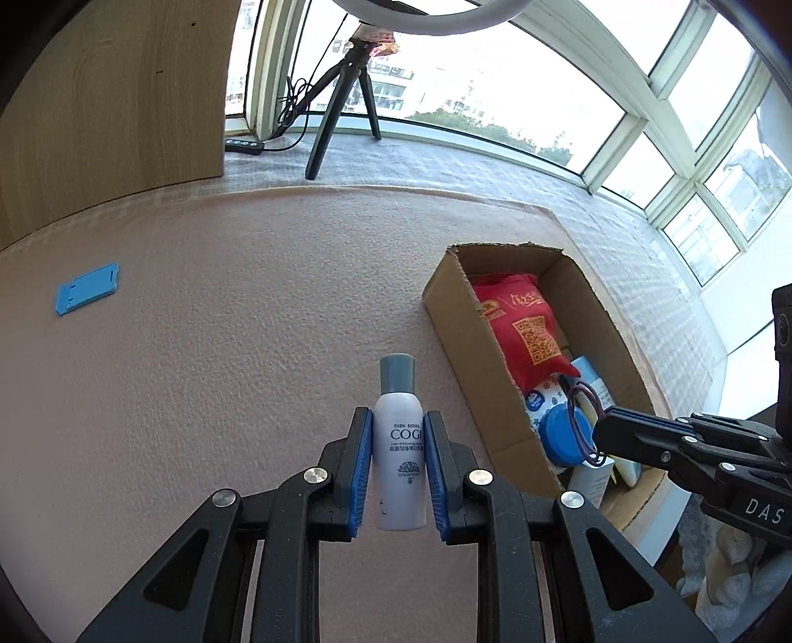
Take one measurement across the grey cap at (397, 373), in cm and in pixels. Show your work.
Physical size ~ 1.5 cm
Edge pixels: (380, 374), (414, 373)
Apparent size = sqrt((414 - 380)**2 + (374 - 373)**2) = 34 px
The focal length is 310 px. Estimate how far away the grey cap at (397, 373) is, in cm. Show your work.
Depth = focal length * physical size / apparent size = 310 * 1.5 / 34 = 13.7 cm
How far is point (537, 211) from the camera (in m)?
0.471
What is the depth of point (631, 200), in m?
0.926
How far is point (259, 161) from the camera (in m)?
0.318
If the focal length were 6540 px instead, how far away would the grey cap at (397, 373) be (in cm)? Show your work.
Depth = focal length * physical size / apparent size = 6540 * 1.5 / 34 = 288.5 cm
